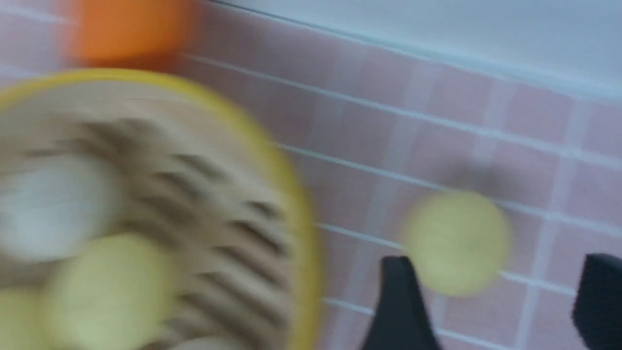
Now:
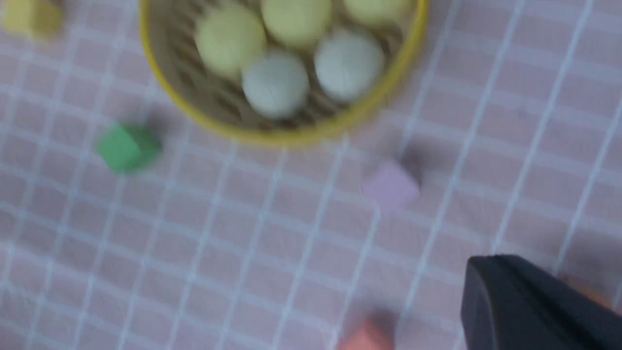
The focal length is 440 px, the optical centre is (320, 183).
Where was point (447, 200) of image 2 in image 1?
out of view
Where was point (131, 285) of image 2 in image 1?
out of view
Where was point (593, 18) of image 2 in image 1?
[546, 284]
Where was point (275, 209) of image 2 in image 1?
out of view
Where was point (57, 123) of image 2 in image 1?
out of view
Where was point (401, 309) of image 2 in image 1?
out of view
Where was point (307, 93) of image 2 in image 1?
out of view
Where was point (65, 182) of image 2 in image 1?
out of view
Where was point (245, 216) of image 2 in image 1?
out of view
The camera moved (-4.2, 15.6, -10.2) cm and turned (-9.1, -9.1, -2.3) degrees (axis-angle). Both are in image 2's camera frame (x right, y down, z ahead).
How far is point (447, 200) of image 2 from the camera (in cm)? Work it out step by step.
In image 1: out of view, so can't triangulate
Estimated depth ≈ 37.1 cm
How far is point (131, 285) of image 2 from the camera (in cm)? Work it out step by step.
In image 1: out of view, so can't triangulate
Estimated depth ≈ 42.7 cm
